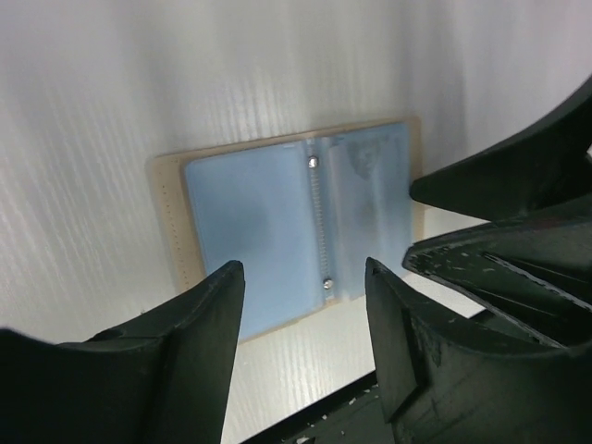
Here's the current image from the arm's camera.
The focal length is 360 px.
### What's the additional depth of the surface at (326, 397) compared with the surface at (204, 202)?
6.9 centimeters

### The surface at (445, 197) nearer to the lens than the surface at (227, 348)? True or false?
false

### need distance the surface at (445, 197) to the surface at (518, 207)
4.0 centimeters

